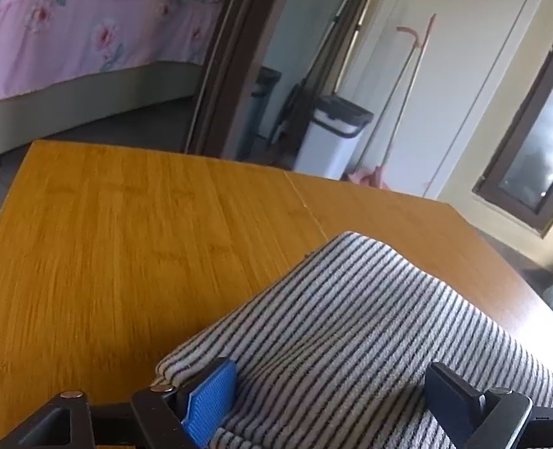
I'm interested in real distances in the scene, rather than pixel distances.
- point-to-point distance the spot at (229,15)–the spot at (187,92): 1.06 metres
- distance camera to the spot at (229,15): 0.95 metres
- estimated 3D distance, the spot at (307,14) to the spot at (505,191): 1.21 metres
